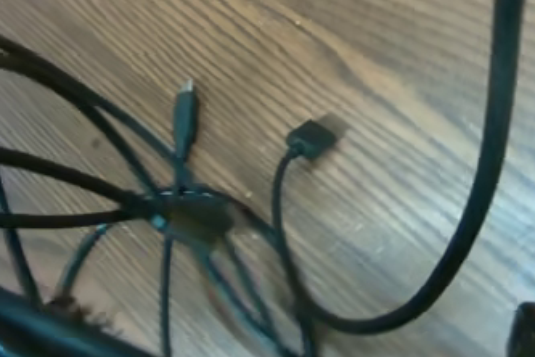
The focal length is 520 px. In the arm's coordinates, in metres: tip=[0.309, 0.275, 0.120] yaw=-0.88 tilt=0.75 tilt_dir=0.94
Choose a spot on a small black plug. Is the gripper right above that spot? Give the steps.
Small black plug: pixel (309, 139)
Where the gripper would land: (378, 307)
Gap right in the image ≈ -0.029 m
Gap up in the image ≈ 0.073 m
Image right, in the arm's axes = (cos(yaw), sin(yaw)) = (cos(-0.88), sin(-0.88)) = (0.637, -0.771)
Image up, in the arm's axes = (-sin(yaw), cos(yaw)) = (0.771, 0.637)
Move = gap right × image right + gap up × image up = -0.029 × (0.637, -0.771) + 0.073 × (0.771, 0.637) = (0.038, 0.069) m
Goal = tip + move = (0.309, 0.275) + (0.038, 0.069) = (0.347, 0.344) m
Distance to move = √(0.038² + 0.069²) = 0.079 m
Lined up (within 0.02 m)? 0.079 ≥ 0.02, so no
